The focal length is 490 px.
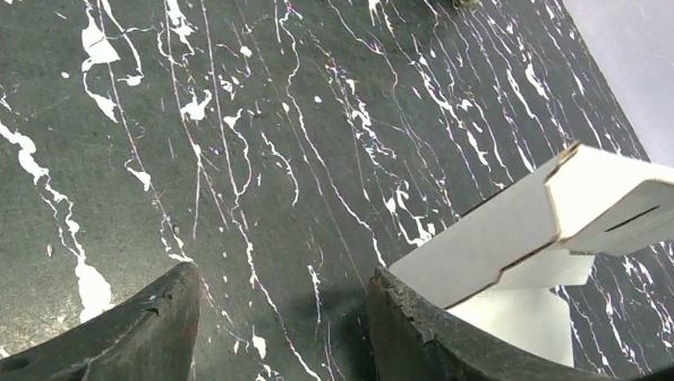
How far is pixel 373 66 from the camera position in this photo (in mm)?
336

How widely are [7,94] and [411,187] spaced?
0.22 meters

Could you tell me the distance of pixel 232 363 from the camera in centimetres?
18.4

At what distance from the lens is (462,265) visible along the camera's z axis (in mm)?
179

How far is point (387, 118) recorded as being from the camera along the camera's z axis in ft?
1.06

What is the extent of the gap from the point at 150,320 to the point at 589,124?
1.921ft

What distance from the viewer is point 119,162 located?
187mm

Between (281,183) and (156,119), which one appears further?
(281,183)

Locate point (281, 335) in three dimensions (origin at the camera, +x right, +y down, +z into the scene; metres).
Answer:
(-0.024, 0.061, 0.204)

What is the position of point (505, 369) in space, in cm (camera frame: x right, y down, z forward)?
(2.5, 2.6, 7.3)

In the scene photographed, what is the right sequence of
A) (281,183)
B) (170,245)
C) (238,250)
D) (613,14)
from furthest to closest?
(613,14) → (281,183) → (238,250) → (170,245)

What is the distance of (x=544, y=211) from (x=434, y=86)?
0.24m

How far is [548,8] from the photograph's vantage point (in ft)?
2.17

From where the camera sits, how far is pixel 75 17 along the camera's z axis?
0.20 meters

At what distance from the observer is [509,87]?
0.47 metres

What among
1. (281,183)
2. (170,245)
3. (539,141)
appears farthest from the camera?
(539,141)

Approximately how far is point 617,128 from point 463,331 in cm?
63.9

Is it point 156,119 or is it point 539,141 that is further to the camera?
point 539,141

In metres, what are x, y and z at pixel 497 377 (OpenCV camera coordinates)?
(0.021, 0.025, 0.066)

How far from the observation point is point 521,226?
0.16m

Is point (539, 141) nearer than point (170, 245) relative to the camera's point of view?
No

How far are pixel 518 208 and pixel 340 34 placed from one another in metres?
0.20

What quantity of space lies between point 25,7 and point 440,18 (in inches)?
13.15
